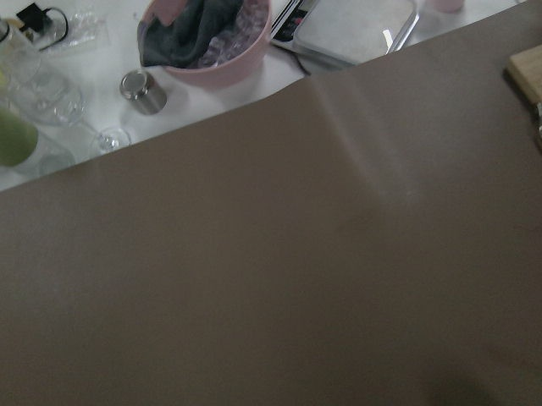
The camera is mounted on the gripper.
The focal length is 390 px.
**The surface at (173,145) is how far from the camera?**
43.7 cm

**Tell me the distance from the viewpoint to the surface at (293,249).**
38.8 cm

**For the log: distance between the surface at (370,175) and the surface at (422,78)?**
12.3 cm

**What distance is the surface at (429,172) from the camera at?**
39.1 cm

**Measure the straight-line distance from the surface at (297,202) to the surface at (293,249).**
4.8 cm

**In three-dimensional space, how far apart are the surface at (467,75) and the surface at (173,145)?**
32.3 cm

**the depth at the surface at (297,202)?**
40.0 cm

